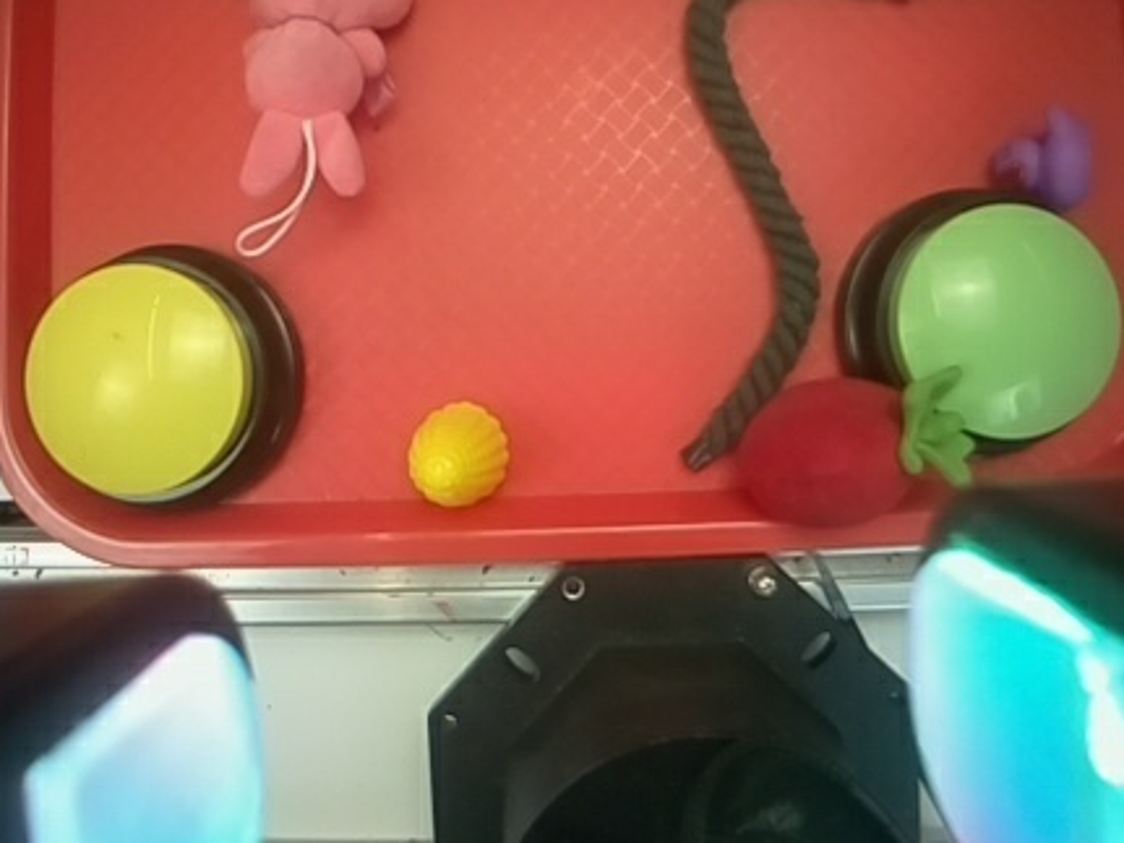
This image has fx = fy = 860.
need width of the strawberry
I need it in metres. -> about 0.051 m
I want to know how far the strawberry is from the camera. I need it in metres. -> about 0.245 m
